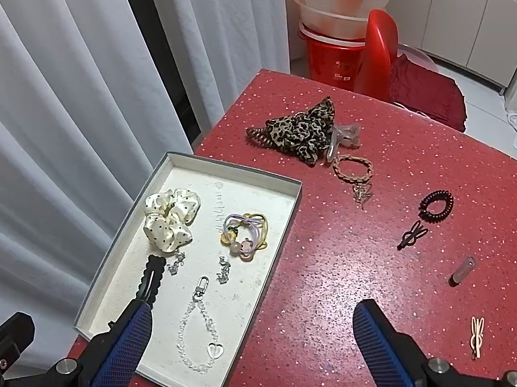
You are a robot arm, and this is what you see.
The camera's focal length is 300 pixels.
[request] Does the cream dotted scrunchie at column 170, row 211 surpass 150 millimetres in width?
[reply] No
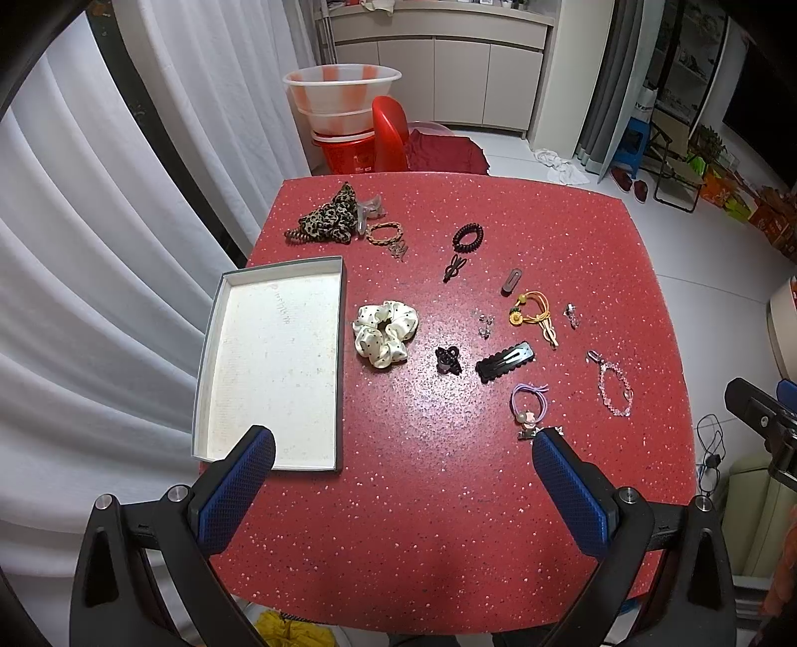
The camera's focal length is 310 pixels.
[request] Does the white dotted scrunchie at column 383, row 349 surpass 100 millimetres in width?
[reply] No
